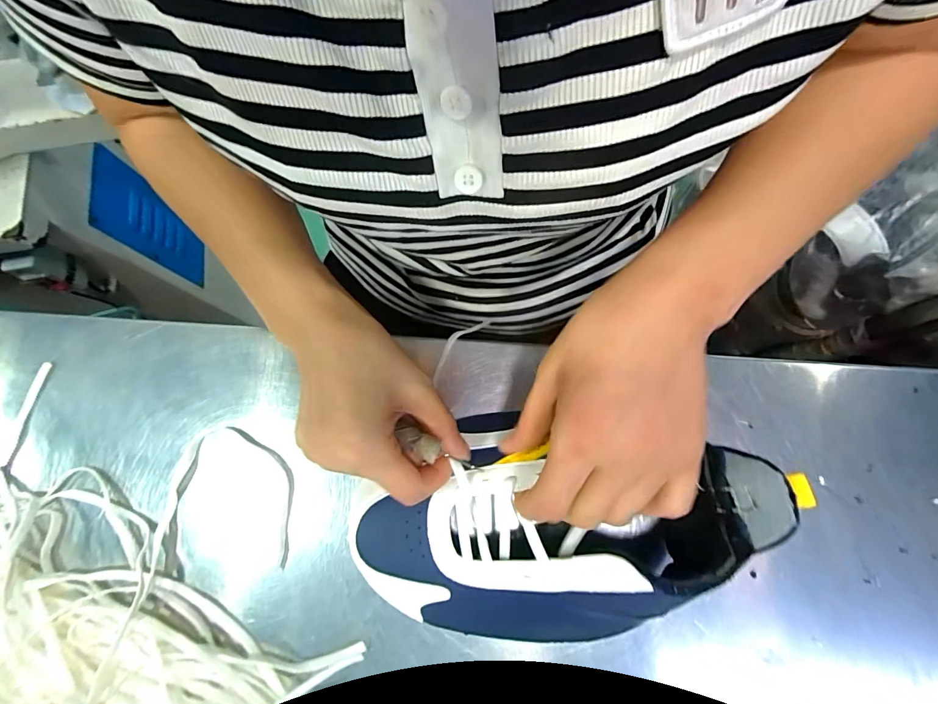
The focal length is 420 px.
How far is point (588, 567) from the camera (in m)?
0.223
